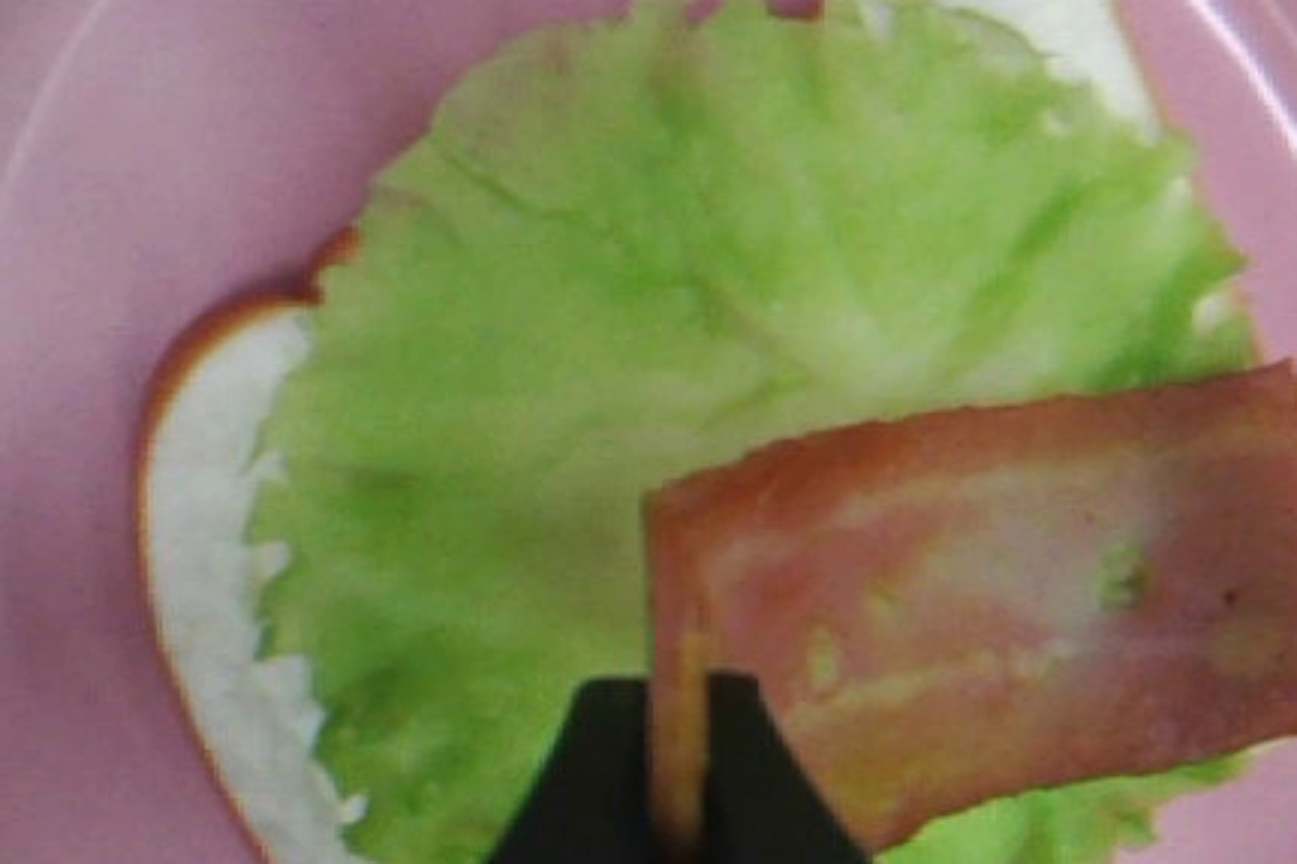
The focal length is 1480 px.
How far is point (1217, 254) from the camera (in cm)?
17.2
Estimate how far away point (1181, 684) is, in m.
0.155
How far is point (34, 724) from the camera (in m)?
0.167
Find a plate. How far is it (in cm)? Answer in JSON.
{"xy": [136, 70], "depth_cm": 16.9}
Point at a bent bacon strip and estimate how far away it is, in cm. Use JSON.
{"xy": [985, 603], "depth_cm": 14.8}
